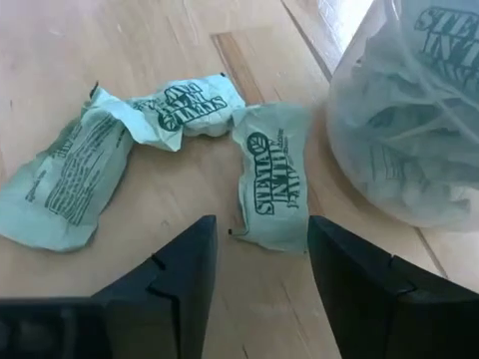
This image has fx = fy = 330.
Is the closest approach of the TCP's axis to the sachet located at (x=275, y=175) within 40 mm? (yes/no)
yes
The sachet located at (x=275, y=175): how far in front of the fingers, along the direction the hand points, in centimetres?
1.3 cm ahead.
